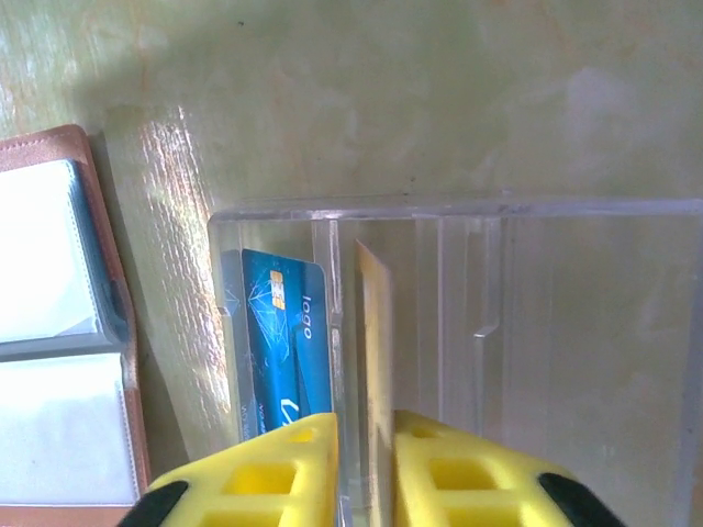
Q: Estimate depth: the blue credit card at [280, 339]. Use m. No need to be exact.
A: The camera is 0.13 m from the blue credit card at [280, 339].
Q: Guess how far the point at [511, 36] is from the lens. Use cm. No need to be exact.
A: 13 cm.
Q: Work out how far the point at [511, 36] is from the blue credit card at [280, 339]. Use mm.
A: approx 112 mm
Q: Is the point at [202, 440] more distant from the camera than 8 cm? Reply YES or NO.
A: YES.
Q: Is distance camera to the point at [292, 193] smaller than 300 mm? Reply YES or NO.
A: YES.
